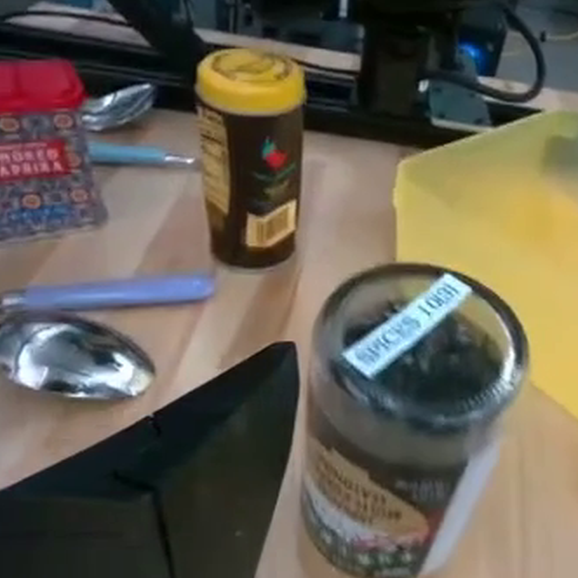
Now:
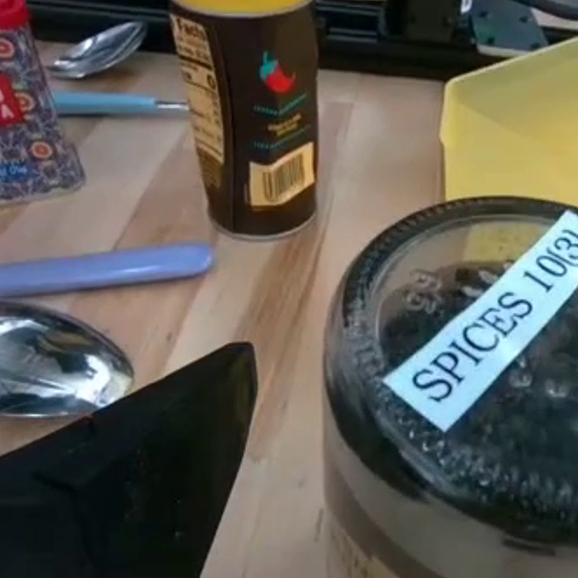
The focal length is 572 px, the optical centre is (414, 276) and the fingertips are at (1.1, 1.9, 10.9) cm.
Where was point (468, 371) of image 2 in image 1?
[382, 352]
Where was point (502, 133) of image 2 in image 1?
[439, 205]
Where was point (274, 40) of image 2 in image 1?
[273, 130]
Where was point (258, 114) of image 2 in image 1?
[258, 179]
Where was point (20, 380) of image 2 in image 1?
[67, 370]
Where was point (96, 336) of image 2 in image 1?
[126, 342]
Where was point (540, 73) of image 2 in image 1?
[475, 153]
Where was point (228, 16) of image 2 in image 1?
[242, 114]
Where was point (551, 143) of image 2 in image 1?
[484, 203]
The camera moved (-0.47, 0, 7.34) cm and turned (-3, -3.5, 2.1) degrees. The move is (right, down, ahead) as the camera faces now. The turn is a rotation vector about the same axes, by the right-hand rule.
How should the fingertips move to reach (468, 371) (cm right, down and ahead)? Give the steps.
Same point in image 1: (382, 352)
Lens distortion: small
Corrected for the turn = (382, 352) rotated by (3, 3.5, -2.1) degrees = (419, 322)
Disparity in x = 419 - 468 = -49 px
Pixels from centre = 419 - 414 = 5 px
Depth = (focal length * move right - pixels from centre * move ahead) / disparity = (572 * (-0.47) - 5 * 7.34) / (-49) = (-268.84 - 36.7) / (-49) = -305.54 / (-49) = 6.2 cm
Right of the camera = (x - centre x) * depth / focal length = (468 - 414) * 6.2 / 572 = 0.6 cm
Down from the camera = (y - centre y) * depth / focal length = (371 - 276) * 6.2 / 572 = 1.0 cm
From the fingertips = (right, down, depth) - fingertips = (0.6, 1.0, 6.2) - (1.1, 1.9, 10.9) = (-0.5, -0.9, -4.7) cm
Is that point where the fingertips would close? no
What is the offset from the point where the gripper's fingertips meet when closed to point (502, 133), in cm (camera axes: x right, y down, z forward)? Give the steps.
Same point in image 1: (439, 205)
Lens distortion: small
Corrected for the turn = (439, 205) rotated by (3, 3.5, -2.1) degrees = (471, 172)
Disparity in y = 172 - 133 = 39 px
Pixels from centre = 172 - 276 = -104 px
Depth = (focal length * move down - pixels from centre * move ahead) / disparity = (572 * 0 - (-104) * 7.34) / 39 = (0 - (-763.36)) / 39 = 763.36 / 39 = 19.6 cm
Right of the camera = (x - centre x) * depth / focal length = (502 - 414) * 19.6 / 572 = 3.0 cm
Down from the camera = (y - centre y) * depth / focal length = (133 - 276) * 19.6 / 572 = -4.9 cm
From the fingertips = (right, down, depth) - fingertips = (3.0, -4.9, 19.6) - (1.1, 1.9, 10.9) = (1.9, -6.8, 8.7) cm
Is that point where the fingertips would close? no
